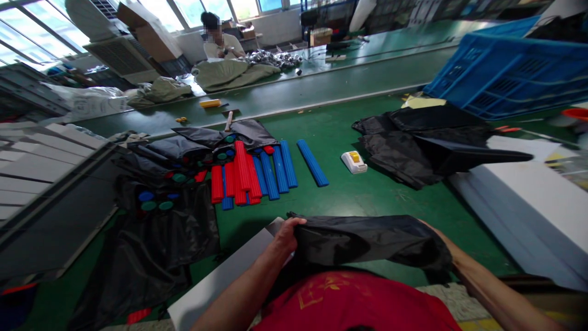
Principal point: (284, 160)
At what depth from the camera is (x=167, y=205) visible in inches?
19.21

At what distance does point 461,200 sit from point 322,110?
78.3cm

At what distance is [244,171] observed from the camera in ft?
1.763

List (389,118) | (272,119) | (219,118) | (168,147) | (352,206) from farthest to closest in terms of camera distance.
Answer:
(219,118) > (272,119) > (389,118) > (168,147) > (352,206)

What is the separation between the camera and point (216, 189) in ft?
1.738

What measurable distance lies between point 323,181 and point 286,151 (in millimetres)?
244

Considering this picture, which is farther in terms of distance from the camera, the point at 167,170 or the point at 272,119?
the point at 272,119

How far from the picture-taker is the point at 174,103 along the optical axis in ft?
4.587

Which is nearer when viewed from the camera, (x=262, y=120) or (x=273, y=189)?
(x=273, y=189)

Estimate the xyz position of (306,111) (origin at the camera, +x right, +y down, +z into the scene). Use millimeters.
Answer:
(142, -417, 898)

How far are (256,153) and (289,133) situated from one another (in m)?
0.256

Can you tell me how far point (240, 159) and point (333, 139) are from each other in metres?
0.460

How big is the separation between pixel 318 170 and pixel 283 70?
63.28 inches

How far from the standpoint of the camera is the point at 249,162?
0.590 m

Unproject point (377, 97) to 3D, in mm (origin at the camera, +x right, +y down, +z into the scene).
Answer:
(585, -530, 884)

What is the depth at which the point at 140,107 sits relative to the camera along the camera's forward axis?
132.6 centimetres

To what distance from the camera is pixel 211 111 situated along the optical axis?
1112mm

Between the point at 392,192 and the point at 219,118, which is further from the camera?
the point at 219,118

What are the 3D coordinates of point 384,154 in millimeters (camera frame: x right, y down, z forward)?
(382, -33, 535)

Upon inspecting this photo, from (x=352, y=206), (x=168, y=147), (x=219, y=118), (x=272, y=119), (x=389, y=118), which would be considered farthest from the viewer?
(x=219, y=118)

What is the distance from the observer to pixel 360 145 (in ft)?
2.011

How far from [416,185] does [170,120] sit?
1.557m

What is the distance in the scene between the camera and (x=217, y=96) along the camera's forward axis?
50.69 inches
